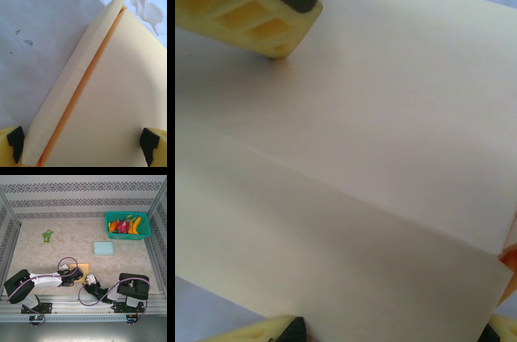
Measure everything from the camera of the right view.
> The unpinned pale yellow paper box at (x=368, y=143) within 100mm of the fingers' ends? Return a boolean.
True
